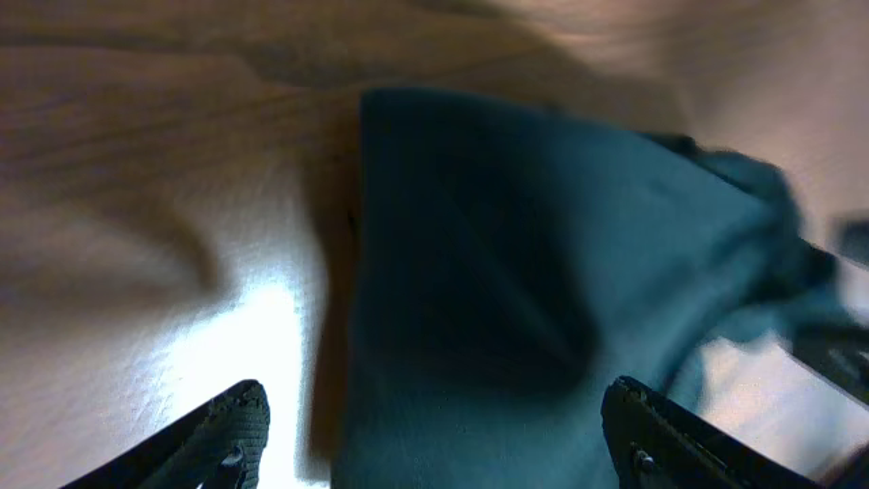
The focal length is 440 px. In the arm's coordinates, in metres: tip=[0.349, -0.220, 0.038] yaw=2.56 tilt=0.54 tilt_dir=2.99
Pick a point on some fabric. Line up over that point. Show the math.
Fabric: at (580, 245)
Where the gripper would land: (366, 327)
Offset right in the image ≈ 0.081 m
Offset up in the image ≈ 0.017 m
Image right, in the arm's axes = (cos(yaw), sin(yaw)) = (cos(2.56), sin(2.56)) = (-0.836, 0.549)
Image up, in the arm's axes = (-sin(yaw), cos(yaw)) = (-0.549, -0.836)
Move = offset right * image right + offset up * image up = 0.081 * (-0.836, 0.549) + 0.017 * (-0.549, -0.836) = (-0.077, 0.030) m
Goal = tip + move = (0.349, -0.220) + (-0.077, 0.030) = (0.272, -0.190) m
Length of the move = sqrt((-0.077)^2 + 0.030^2) = 0.083 m
Lined up before the move (within 0.02 m)? 0.083 >= 0.02, so no
